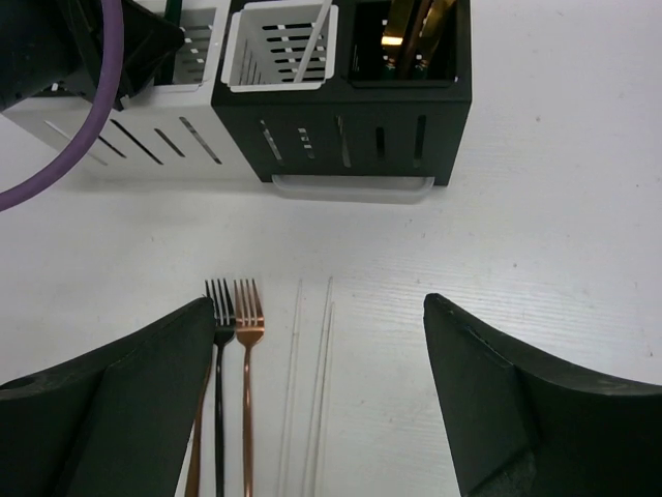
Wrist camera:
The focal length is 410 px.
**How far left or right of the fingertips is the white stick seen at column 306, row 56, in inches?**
0.6 in to the left

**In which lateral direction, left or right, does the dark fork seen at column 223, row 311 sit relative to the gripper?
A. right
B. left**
B.

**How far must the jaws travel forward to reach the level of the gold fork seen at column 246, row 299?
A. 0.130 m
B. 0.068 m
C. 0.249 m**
A.

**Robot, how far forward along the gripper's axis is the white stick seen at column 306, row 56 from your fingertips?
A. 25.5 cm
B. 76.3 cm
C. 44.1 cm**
A.

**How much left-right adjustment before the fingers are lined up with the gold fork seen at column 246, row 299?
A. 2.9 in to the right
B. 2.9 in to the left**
B.

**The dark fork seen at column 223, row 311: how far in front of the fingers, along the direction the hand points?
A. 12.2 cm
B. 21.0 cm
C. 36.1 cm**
A.

